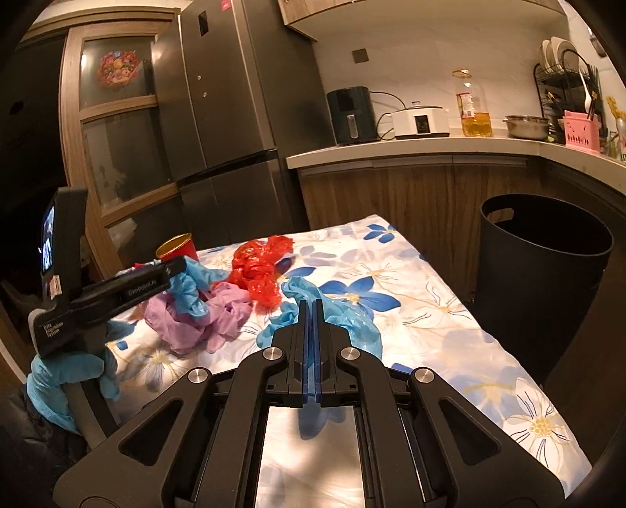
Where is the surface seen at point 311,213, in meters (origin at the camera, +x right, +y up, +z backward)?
(0.006, 0.151, -1.026)

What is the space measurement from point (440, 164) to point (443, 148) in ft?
0.194

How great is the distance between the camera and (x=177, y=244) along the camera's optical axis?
1.203 feet

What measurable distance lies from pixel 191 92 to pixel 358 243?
3.440 feet

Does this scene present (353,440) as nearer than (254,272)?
Yes

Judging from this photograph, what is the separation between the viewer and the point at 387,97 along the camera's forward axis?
1.077 metres

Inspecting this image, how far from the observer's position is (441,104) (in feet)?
3.140

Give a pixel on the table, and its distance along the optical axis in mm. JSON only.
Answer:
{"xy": [488, 371], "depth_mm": 137}

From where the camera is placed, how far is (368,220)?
54.3 centimetres

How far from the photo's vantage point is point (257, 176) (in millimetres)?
895

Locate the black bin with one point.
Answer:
(544, 273)

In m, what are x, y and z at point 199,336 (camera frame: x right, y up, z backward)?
(-0.121, -0.096, -0.228)

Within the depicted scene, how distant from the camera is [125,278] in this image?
129 millimetres

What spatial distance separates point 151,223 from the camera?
3.895ft

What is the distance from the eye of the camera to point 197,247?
1.347m

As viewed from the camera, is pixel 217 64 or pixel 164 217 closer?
pixel 217 64

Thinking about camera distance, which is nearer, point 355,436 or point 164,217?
point 355,436

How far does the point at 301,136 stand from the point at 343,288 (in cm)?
92.9

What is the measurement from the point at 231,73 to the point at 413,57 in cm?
96.4
